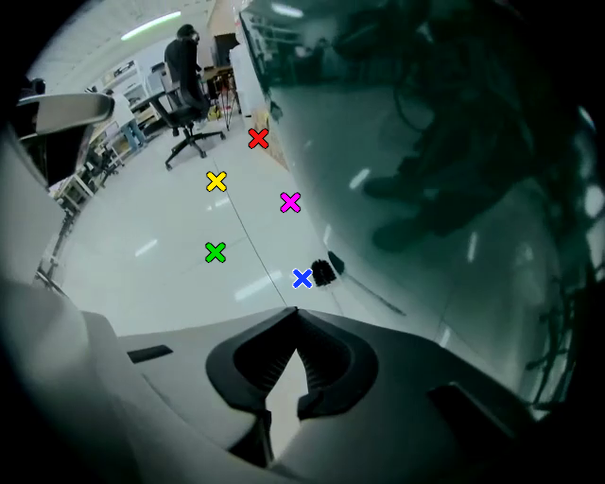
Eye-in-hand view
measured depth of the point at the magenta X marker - 0.713 meters
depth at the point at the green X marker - 0.570 meters
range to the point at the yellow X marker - 0.844 meters
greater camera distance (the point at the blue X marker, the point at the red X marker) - the point at the red X marker
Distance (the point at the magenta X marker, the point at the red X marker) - 0.744 meters
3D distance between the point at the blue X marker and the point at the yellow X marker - 0.847 meters
